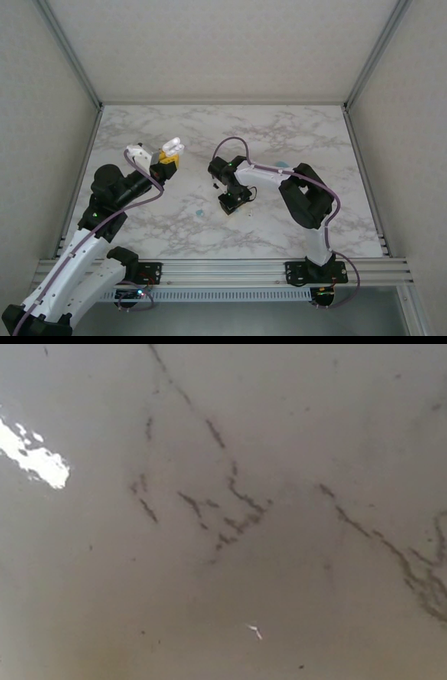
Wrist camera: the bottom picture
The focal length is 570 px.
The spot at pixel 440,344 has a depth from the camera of 6.3 cm.
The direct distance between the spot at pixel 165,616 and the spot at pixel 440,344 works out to 5.0 cm.
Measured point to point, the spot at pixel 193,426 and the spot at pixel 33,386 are 2.0 cm apart.
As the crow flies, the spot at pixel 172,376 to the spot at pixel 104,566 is 2.8 cm.
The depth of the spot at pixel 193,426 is 6.9 cm.
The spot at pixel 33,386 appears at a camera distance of 6.9 cm.
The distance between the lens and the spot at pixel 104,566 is 7.8 cm.
